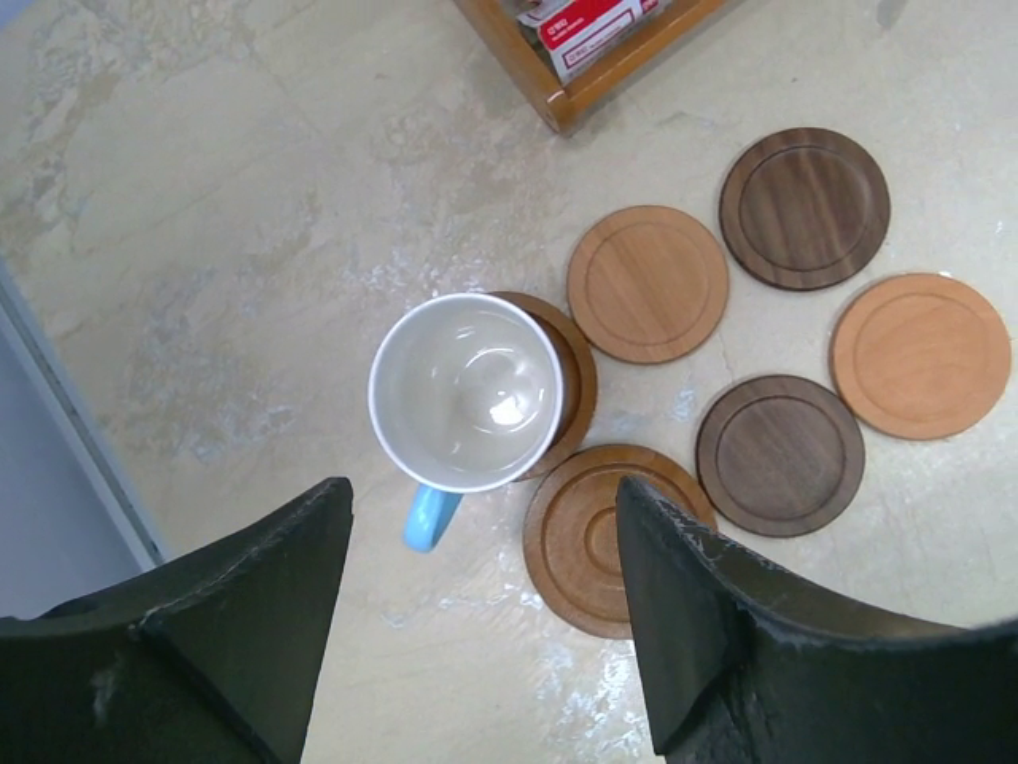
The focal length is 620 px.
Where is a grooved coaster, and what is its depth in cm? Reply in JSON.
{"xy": [648, 271], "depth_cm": 34.9}
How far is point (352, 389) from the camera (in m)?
0.38
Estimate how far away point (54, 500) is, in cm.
41.3
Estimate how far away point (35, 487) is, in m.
0.41
